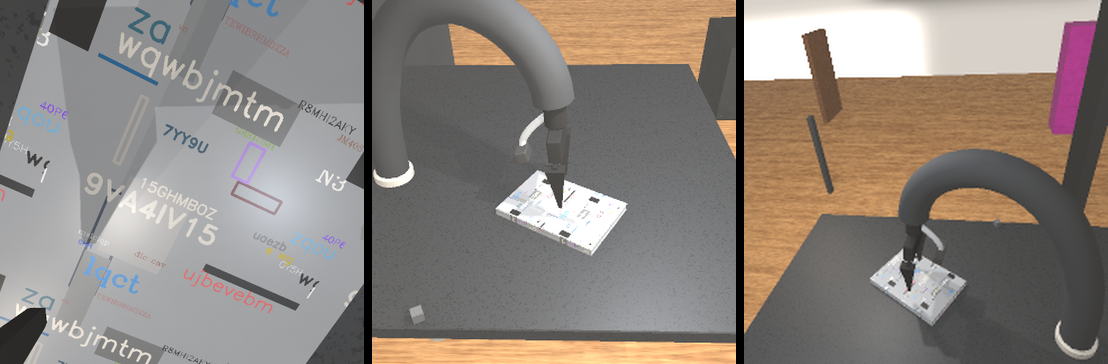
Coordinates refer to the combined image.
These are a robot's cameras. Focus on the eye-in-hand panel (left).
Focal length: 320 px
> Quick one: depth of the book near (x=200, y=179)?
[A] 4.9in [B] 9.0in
A
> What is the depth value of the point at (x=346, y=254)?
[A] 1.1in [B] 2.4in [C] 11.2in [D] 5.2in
D
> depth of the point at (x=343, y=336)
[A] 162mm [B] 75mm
A
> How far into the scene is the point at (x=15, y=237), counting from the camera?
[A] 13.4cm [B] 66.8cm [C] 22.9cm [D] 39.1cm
A
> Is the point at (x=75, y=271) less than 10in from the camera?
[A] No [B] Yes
B
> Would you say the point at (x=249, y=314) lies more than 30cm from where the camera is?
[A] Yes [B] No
B
